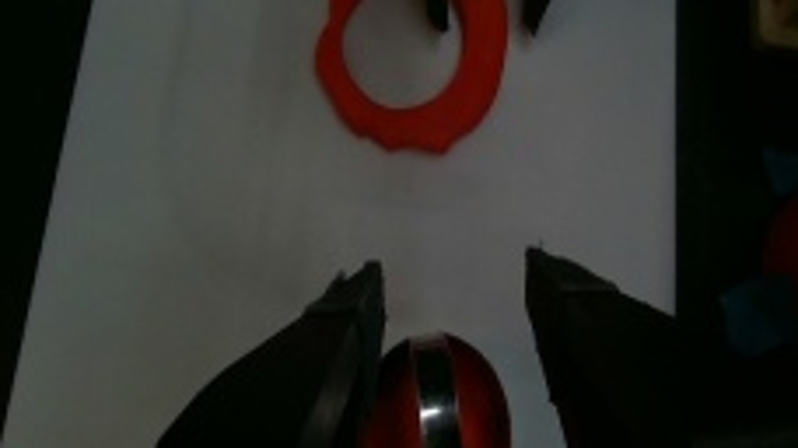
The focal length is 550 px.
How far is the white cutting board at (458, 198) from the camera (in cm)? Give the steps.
Actual span ≈ 27.3 cm
Edges: (68, 146), (675, 228)
Span in pixels = √((675 − 68)² + (228 − 146)²) = 613 px
Distance from the camera = focal length × actual span ÷ span in pixels = 550 × 27.3 ÷ 613 = 24.5 cm
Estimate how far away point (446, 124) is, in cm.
24.8
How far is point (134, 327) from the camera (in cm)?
22.7
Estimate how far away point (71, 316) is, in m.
0.226
